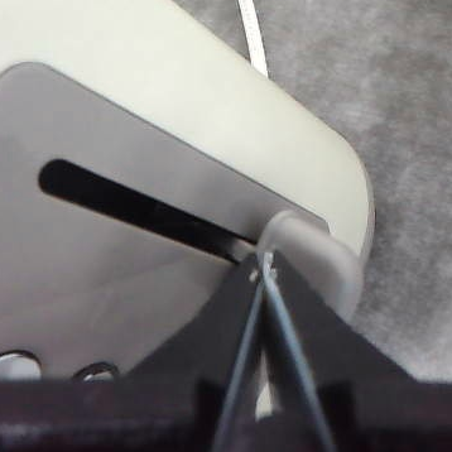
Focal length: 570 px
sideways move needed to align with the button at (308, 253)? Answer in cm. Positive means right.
+1.0

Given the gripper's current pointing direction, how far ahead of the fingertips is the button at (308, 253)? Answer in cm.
1.6

